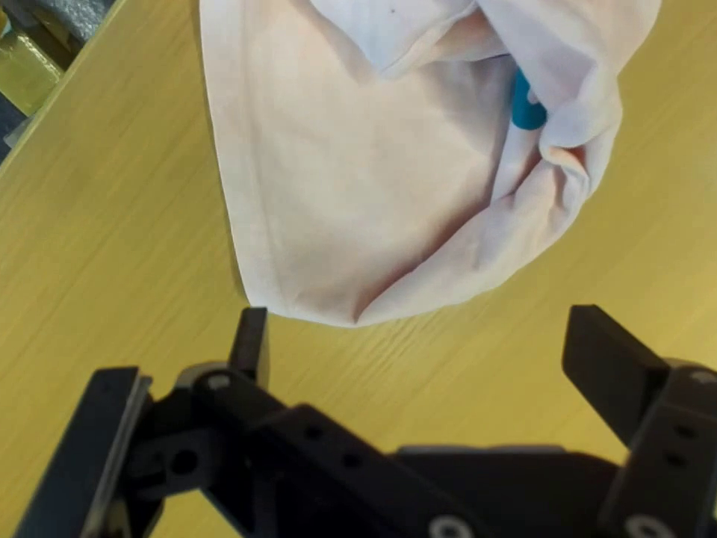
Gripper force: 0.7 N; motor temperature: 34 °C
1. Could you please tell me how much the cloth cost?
Sorry, the photo can't show that.
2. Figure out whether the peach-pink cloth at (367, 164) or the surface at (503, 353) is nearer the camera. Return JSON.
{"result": "peach-pink cloth at (367, 164)"}
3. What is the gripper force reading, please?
0.7 N.
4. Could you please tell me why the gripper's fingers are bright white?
They're actually black.
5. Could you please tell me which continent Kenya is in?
Kenya is in Africa.
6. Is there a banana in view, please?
No, there isn't.
